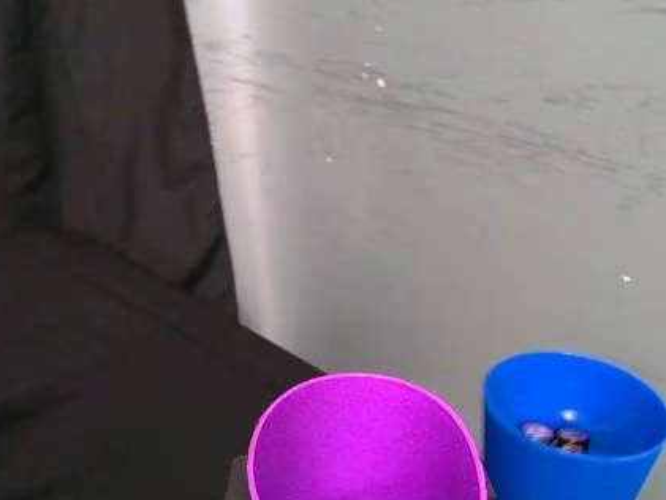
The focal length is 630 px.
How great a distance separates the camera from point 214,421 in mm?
469

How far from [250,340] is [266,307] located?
505 mm

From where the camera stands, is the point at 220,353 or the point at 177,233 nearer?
the point at 220,353

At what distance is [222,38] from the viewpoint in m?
0.935

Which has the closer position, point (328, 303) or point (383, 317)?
point (383, 317)

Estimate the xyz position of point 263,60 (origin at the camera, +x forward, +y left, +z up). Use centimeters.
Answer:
(88.4, 9.8, 26.5)

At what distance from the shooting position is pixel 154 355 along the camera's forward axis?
547 mm

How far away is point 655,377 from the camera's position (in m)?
0.609

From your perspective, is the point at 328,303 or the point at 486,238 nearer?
the point at 486,238

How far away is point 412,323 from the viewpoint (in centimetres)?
83.0

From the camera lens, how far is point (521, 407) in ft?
0.830

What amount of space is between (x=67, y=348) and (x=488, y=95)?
0.480 m

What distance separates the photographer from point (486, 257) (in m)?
0.712

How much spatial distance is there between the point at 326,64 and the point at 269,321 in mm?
472

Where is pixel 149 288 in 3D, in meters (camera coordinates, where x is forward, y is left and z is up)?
(0.654, 0.195, -0.041)

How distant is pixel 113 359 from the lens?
0.541 meters

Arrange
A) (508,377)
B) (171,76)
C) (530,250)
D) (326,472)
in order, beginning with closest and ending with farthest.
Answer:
(326,472) → (508,377) → (530,250) → (171,76)

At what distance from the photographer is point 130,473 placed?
1.370ft

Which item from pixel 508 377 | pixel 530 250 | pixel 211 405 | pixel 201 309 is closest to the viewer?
pixel 508 377

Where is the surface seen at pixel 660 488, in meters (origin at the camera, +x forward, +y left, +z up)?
(0.642, -0.339, -0.247)

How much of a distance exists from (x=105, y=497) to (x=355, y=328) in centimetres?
55.6

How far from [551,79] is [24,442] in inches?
21.59

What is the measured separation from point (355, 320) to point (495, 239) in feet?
0.949
